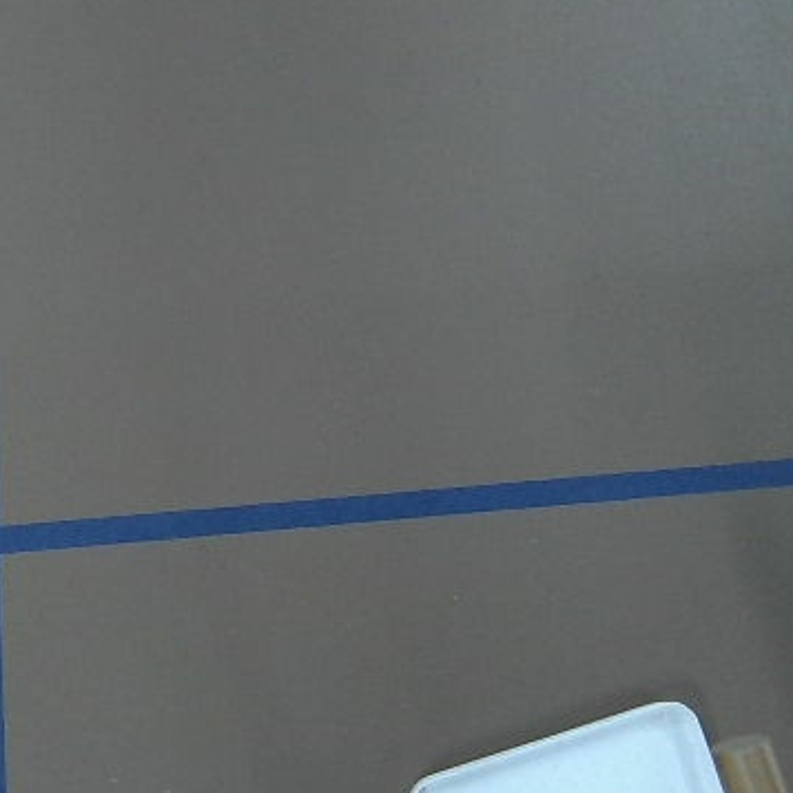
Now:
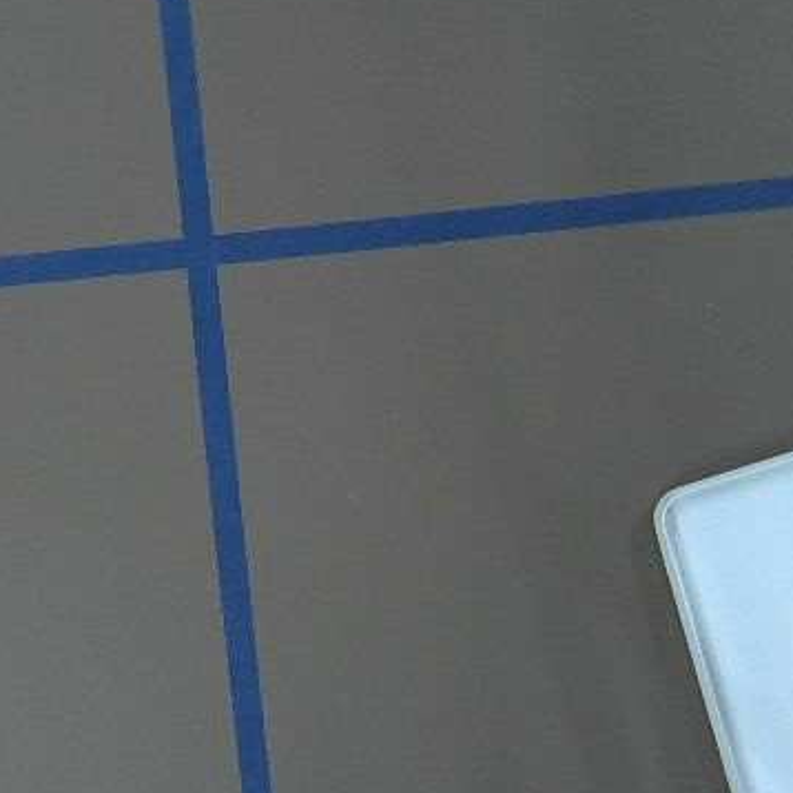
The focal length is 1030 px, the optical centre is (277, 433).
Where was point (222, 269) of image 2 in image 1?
[3, 558]
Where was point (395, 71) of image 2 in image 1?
[168, 385]
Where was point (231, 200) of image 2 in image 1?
[15, 495]
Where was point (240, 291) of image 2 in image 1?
[18, 578]
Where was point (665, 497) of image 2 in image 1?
[418, 784]
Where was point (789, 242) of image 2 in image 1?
[526, 540]
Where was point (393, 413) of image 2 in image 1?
[158, 697]
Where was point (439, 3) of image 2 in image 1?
[208, 329]
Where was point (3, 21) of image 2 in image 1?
out of view
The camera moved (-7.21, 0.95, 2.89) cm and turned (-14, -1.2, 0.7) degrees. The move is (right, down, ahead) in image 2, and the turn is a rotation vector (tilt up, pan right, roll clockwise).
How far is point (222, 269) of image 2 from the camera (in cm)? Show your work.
In image 1: (3, 558)
Lens distortion: small
Corrected for the turn = (3, 558) rotated by (14, 1.2, -0.7) degrees = (26, 308)
Disparity in x = 26 - 222 = -196 px
Pixels from centre = 26 - 277 = -251 px
Depth = (focal length · move right - pixels from centre · move ahead) / disparity = (1030 · (-7.21) - (-251) · 2.89) / (-196) = (-7426.3 - (-725.39)) / (-196) = -6700.91 / (-196) = 34.2 cm
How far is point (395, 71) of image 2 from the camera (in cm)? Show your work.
In image 1: (168, 385)
Lens distortion: small
Corrected for the turn = (168, 385) rotated by (14, 1.2, -0.7) degrees = (184, 126)
Disparity in x = 184 - 395 = -211 px
Pixels from centre = 184 - 277 = -93 px
Depth = (focal length · move right - pixels from centre · move ahead) / disparity = (1030 · (-7.21) - (-93) · 2.89) / (-211) = (-7426.3 - (-268.77)) / (-211) = -7157.53 / (-211) = 33.9 cm
